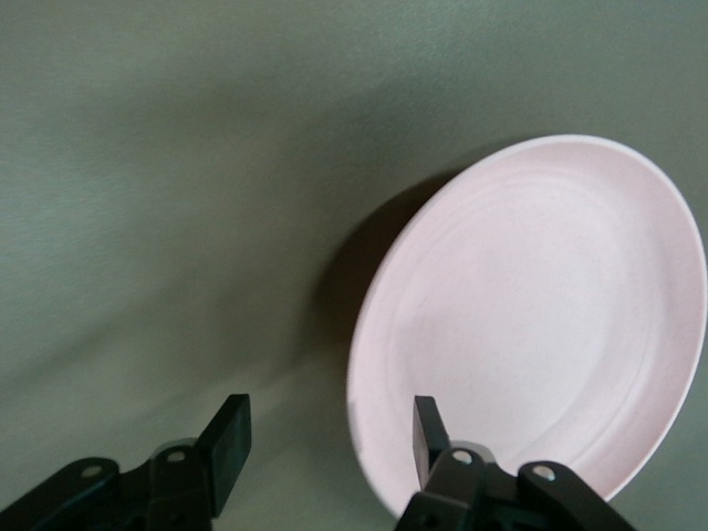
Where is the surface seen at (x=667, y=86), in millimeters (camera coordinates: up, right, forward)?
(98, 165, 226)

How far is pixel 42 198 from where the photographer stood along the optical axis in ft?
0.490

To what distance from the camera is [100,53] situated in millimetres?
145

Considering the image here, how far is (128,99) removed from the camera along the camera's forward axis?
0.151 meters

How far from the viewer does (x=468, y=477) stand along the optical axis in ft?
0.348

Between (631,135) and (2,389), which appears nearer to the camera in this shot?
(2,389)

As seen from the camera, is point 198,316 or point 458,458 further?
point 198,316

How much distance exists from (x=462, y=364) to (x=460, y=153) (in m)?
0.103

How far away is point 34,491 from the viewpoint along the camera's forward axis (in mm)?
99

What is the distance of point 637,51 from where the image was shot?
21.5 cm

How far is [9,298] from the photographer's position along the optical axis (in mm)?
153

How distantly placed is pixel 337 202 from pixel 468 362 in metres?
0.104

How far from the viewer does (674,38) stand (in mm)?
220

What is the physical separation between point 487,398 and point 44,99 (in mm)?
229

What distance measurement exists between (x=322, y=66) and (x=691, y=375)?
0.250 metres

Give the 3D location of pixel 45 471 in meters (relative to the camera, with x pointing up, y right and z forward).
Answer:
(-0.081, -0.125, 0.170)

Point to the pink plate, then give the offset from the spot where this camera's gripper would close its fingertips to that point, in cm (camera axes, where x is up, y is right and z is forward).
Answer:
(532,321), offset (3.6, 10.2, 5.9)

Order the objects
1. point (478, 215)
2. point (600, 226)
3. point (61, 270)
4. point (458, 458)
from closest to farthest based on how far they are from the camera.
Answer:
point (458, 458) < point (61, 270) < point (478, 215) < point (600, 226)
